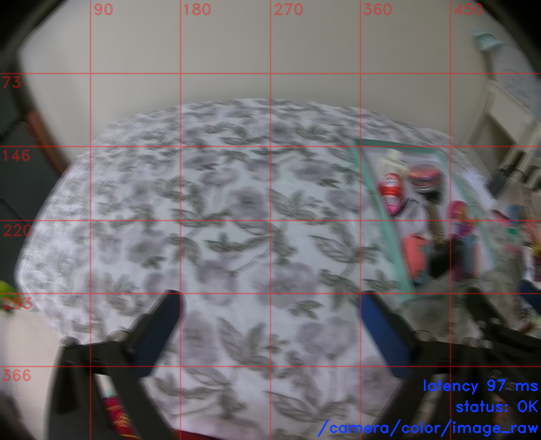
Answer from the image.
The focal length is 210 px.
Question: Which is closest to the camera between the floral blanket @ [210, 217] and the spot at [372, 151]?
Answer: the floral blanket @ [210, 217]

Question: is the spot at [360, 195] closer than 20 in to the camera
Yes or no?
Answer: yes

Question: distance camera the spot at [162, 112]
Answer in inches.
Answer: 21.4 in

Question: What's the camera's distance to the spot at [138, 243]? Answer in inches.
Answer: 11.2 in

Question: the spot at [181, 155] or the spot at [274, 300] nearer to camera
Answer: the spot at [274, 300]

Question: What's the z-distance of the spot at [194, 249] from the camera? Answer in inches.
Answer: 10.8 in

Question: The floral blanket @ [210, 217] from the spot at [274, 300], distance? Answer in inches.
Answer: 6.1 in

